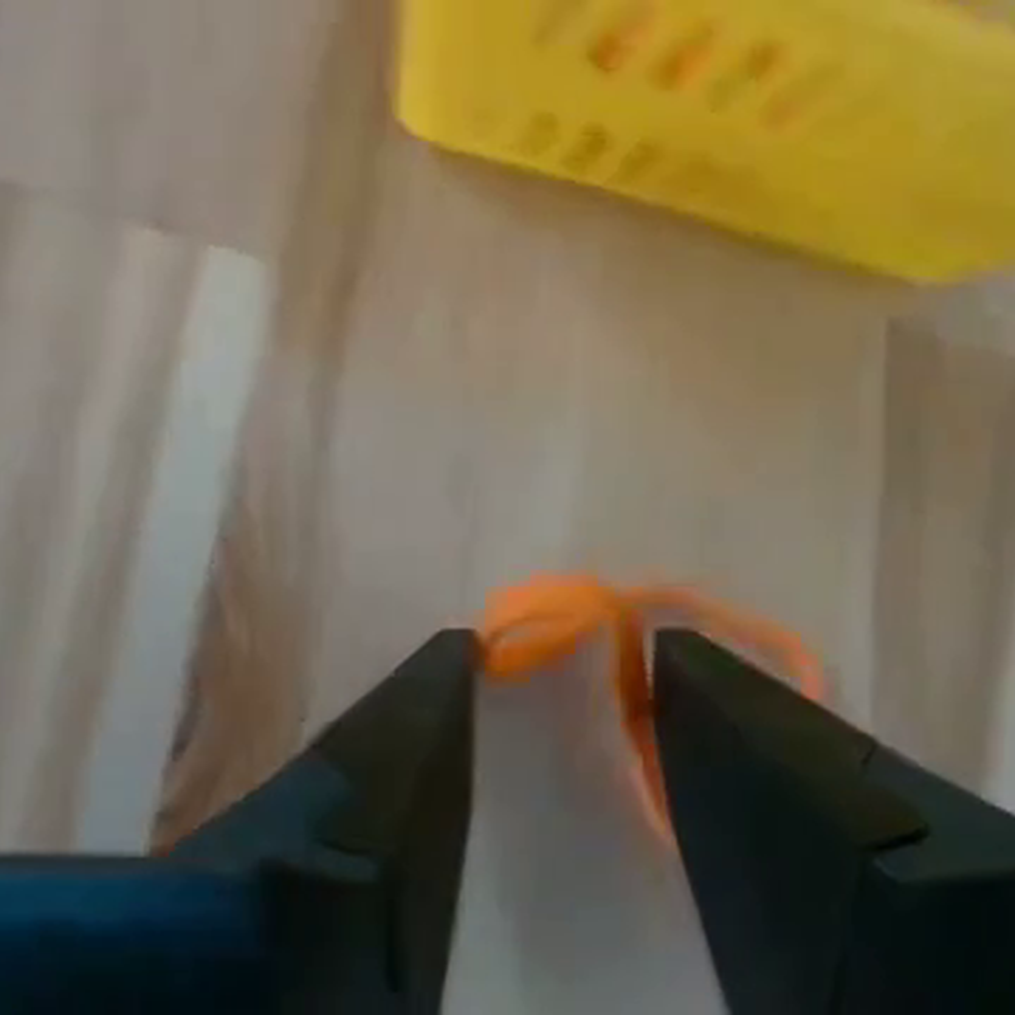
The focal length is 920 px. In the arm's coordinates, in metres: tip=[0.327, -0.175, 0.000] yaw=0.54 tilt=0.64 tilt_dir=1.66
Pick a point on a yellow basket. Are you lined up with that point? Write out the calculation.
Yellow basket: at (940, 139)
Where the gripper would land if lowered straight down: (550, 677)
Offset right in the picture ~ 0.027 m
Offset up in the picture ~ 0.054 m
Picture right, in the arm's axes = (cos(yaw), sin(yaw)) = (cos(0.54), sin(0.54)) = (0.858, 0.514)
Picture up, in the arm's axes = (-sin(yaw), cos(yaw)) = (-0.514, 0.858)
Move = offset right * picture right + offset up * picture up = 0.027 * (0.858, 0.514) + 0.054 * (-0.514, 0.858) = (-0.005, 0.060) m
Goal = tip + move = (0.327, -0.175) + (-0.005, 0.060) = (0.322, -0.115) m
Length of the move = sqrt((-0.005)**2 + 0.060**2) = 0.060 m
Lined up (within 0.02 m)? 0.060 >= 0.02, so no
